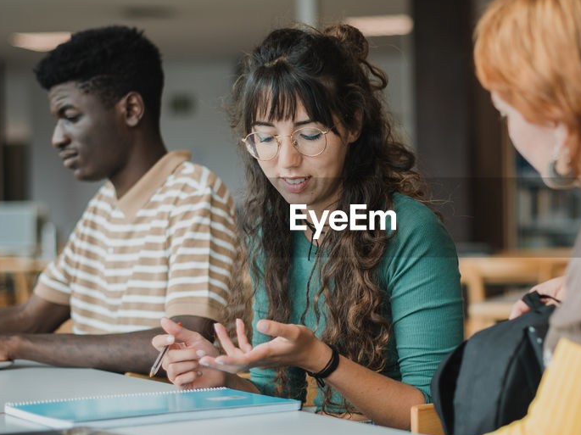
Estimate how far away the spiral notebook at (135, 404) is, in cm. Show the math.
Edges: (16, 417), (282, 399)
Real size ≈ 34.6 cm
Apparent size = √((282 - 16)² + (417 - 399)²) = 267 px
Focal length ≈ 1020 px
Depth = focal length · real size / apparent size = 1020 · 34.6 / 267 = 132.2 cm
